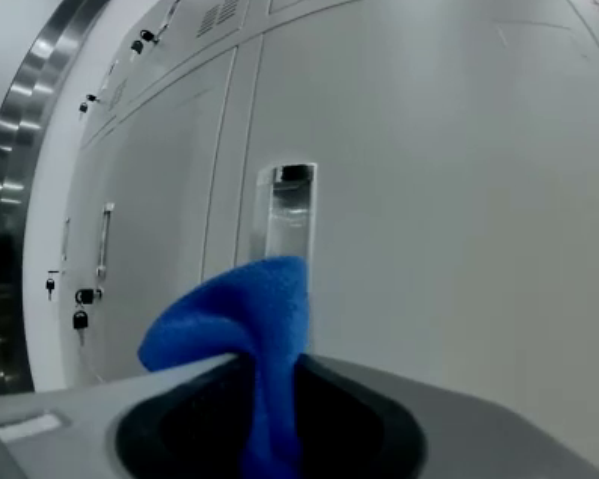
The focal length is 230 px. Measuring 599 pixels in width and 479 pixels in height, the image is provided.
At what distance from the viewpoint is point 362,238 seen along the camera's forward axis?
0.400ft

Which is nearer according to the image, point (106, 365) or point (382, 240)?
point (382, 240)

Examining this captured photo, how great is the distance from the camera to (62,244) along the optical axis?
1.279ft

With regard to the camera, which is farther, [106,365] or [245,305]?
[106,365]

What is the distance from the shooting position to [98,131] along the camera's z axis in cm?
35.5

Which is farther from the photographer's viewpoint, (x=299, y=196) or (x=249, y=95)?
(x=249, y=95)

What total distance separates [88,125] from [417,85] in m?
0.731

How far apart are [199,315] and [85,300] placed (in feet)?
0.911

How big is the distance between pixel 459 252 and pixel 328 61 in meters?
0.151

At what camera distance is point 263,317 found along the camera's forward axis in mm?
100

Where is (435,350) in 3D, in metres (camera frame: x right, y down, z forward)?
(0.069, 0.055, 0.101)

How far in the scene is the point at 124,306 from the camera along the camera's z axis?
8.63 inches

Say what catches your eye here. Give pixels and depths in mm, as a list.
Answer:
- handle (290, 208): 142 mm
- blue cloth (276, 378): 95 mm

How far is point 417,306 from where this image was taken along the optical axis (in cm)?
10.7

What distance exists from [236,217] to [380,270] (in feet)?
0.338

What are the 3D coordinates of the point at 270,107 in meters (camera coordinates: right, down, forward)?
(-0.020, -0.100, 0.157)

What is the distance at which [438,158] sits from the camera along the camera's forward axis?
0.357ft

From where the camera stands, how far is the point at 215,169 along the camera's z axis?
6.84 inches
